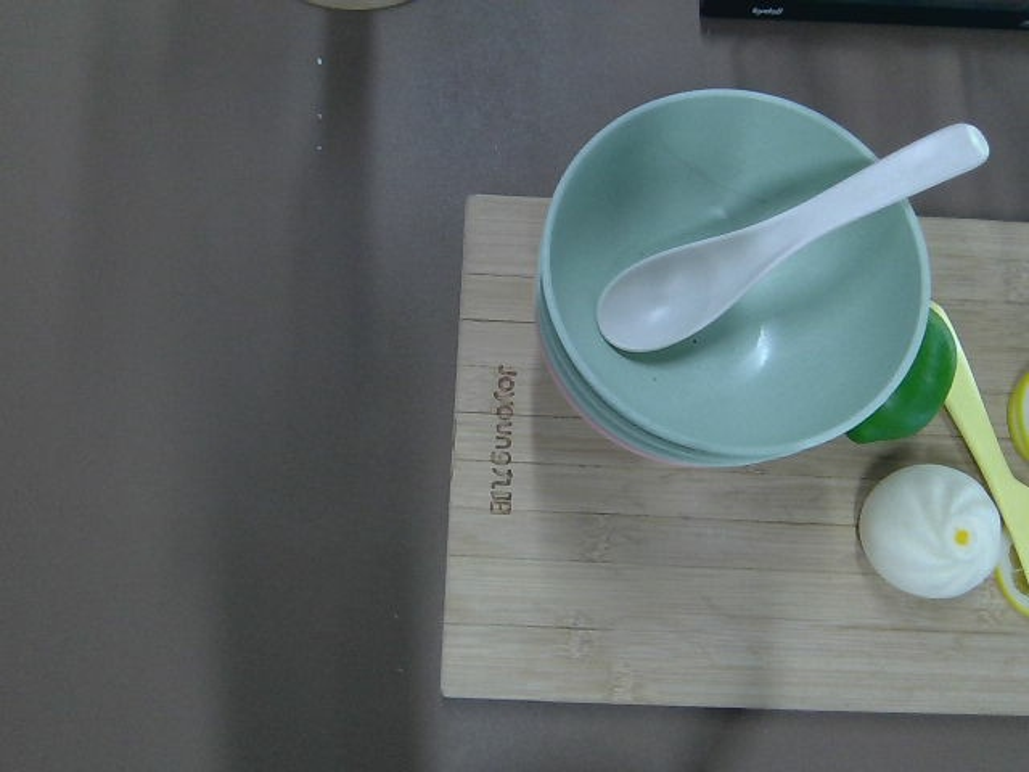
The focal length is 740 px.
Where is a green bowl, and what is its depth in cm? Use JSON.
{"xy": [820, 341], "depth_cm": 29.3}
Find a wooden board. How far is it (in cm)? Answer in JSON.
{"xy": [631, 579], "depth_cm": 35.0}
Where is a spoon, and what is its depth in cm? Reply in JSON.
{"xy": [672, 293], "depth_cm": 29.8}
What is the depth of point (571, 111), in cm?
38.7
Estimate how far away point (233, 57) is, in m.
0.385
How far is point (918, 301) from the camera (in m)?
0.259
